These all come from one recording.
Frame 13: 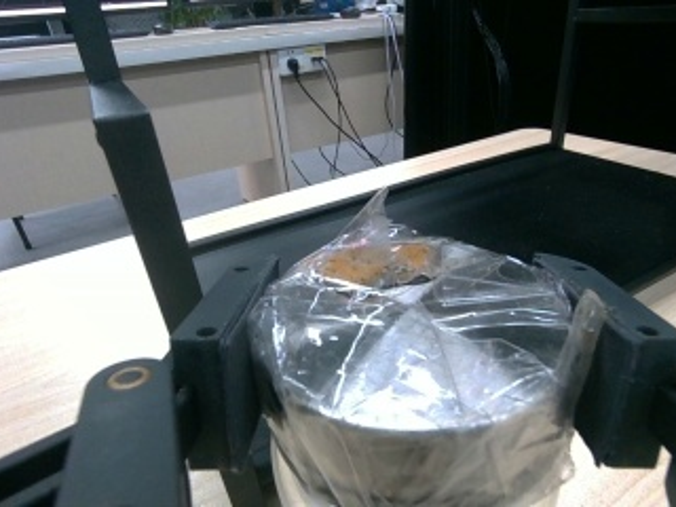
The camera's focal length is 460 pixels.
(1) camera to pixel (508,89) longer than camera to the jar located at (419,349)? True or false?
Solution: True.
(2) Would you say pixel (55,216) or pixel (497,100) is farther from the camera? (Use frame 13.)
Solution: pixel (55,216)
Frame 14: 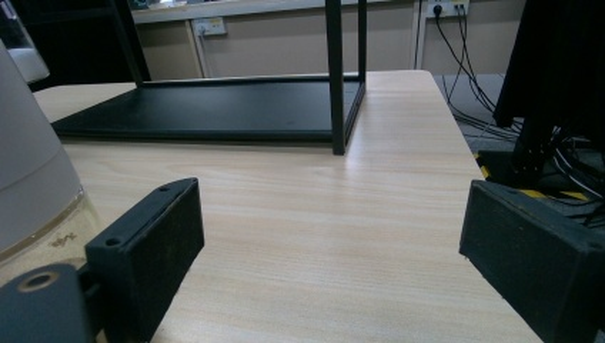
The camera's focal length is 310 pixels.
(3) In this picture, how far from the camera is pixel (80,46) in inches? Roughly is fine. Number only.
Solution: 56
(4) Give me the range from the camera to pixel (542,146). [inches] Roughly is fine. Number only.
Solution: 48
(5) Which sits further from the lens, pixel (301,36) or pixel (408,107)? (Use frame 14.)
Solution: pixel (301,36)
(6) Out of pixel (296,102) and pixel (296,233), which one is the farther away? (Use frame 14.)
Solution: pixel (296,102)
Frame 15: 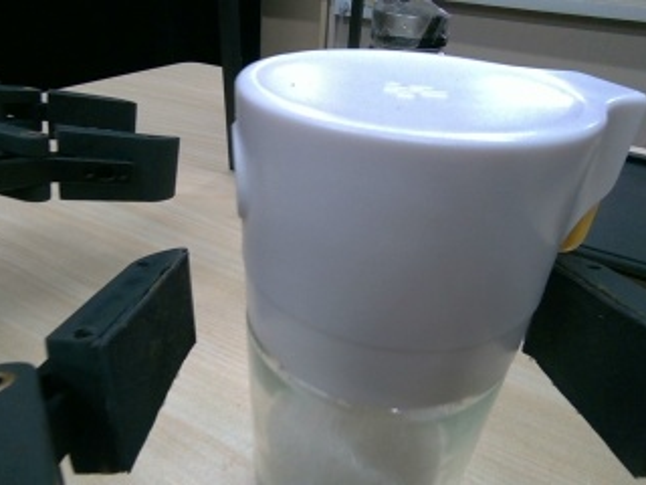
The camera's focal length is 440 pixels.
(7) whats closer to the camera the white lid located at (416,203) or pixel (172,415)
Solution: white lid located at (416,203)
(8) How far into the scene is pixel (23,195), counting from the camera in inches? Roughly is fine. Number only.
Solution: 5
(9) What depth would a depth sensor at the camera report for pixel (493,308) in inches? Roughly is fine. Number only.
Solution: 3
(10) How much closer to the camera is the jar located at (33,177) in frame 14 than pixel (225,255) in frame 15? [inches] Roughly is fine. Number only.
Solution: 6
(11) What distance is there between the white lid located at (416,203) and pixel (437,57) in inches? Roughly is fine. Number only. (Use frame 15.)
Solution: 2
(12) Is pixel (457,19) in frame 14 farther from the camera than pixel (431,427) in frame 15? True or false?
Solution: True.
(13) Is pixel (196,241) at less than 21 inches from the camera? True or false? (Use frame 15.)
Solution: True.
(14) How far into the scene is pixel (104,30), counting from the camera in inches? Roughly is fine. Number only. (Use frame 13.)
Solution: 6
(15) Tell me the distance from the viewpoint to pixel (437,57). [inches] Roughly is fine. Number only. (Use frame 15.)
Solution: 3
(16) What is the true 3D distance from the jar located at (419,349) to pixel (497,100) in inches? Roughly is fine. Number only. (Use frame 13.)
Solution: 57
